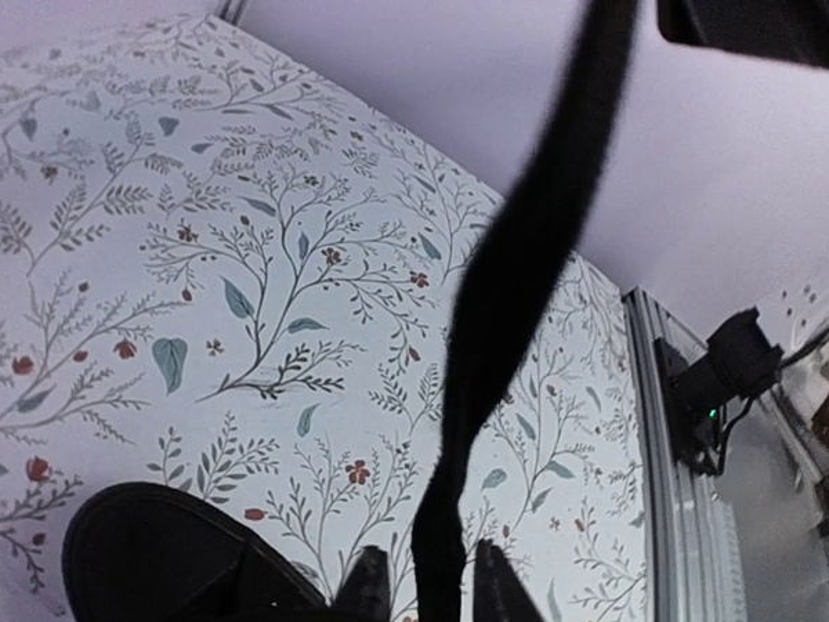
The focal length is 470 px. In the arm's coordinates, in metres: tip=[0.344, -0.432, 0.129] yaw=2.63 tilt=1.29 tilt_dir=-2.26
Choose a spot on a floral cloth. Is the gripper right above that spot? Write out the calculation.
Floral cloth: pixel (231, 249)
Where the gripper would land: (306, 612)
Gap right in the picture ~ -0.078 m
Gap up in the picture ~ 0.206 m
Picture right, in the arm's axes = (cos(yaw), sin(yaw)) = (cos(2.63), sin(2.63)) = (-0.872, 0.490)
Picture up, in the arm's axes = (-sin(yaw), cos(yaw)) = (-0.490, -0.872)
Move = gap right * picture right + gap up * picture up = -0.078 * (-0.872, 0.490) + 0.206 * (-0.490, -0.872) = (-0.033, -0.218) m
Target = tip + move = (0.344, -0.432) + (-0.033, -0.218) = (0.311, -0.650) m
Length of the move = sqrt((-0.033)**2 + (-0.218)**2) = 0.220 m
Lined up (within 0.02 m)? 0.220 >= 0.02, so no
